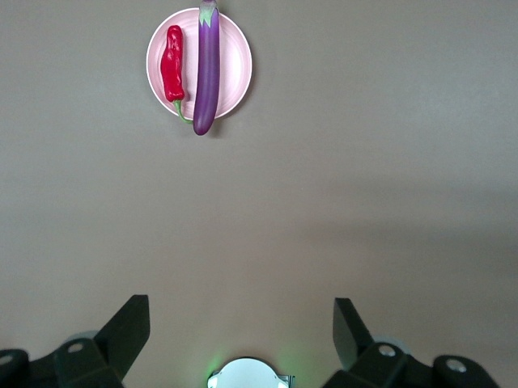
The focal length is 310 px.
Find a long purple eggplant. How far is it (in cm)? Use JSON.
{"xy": [207, 90], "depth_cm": 55.5}
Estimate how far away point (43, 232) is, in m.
0.69
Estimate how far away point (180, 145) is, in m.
0.63
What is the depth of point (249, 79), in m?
0.57
